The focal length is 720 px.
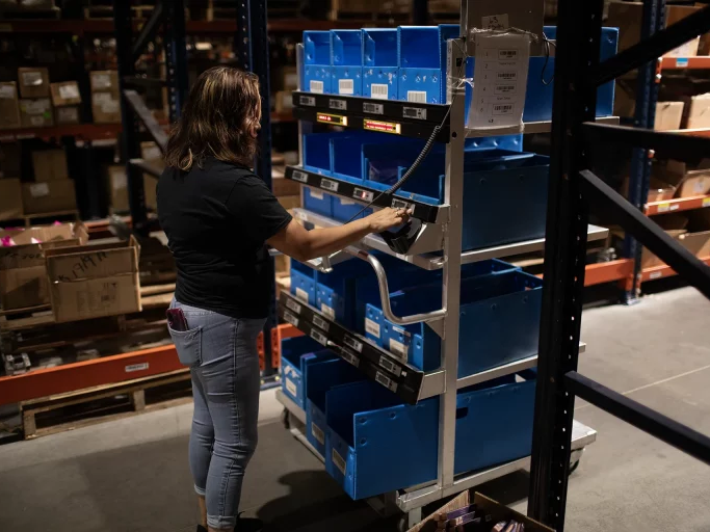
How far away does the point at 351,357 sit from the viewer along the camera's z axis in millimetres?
3080

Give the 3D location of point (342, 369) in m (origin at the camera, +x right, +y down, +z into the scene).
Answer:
(-0.06, 0.49, 3.41)

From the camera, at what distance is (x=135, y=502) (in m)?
3.20

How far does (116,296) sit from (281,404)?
1.12 m

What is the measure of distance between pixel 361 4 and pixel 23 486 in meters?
5.48

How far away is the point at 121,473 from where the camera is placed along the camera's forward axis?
3.43m

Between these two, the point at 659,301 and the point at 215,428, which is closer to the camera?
the point at 215,428

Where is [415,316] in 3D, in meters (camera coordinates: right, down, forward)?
(0.22, 0.19, 2.64)

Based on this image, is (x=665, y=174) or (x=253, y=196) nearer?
(x=253, y=196)

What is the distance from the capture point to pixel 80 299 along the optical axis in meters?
3.97

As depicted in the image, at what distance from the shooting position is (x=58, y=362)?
4052 mm

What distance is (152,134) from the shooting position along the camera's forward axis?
4.83 metres

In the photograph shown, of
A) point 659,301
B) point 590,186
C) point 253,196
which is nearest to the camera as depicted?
point 590,186

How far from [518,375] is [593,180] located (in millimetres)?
1834

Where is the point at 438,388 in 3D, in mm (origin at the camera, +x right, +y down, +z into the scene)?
(326, 478, 2801)

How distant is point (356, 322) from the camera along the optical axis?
3174 millimetres

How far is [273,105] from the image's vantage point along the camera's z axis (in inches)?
290

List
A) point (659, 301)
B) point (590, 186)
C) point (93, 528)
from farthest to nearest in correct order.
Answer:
1. point (659, 301)
2. point (93, 528)
3. point (590, 186)

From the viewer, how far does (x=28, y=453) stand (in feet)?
11.8

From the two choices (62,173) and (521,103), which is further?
(62,173)

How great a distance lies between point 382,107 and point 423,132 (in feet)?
0.84

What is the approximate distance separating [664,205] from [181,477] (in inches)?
165

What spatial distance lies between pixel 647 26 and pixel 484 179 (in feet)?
10.0
